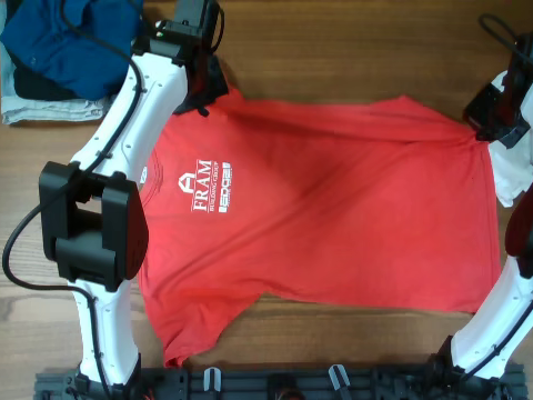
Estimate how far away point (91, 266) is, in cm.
52.6
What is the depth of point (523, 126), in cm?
84.3
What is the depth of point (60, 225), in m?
0.506
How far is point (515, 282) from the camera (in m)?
0.567
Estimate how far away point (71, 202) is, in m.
0.541
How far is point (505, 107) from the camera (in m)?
0.758
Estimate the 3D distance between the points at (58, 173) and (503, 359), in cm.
57.5
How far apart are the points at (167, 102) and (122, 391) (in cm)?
37.9
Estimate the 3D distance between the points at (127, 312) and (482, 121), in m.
0.639
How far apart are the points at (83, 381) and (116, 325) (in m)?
0.128
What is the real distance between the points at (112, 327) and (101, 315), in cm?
2.5
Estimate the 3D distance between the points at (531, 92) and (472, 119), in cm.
19.8
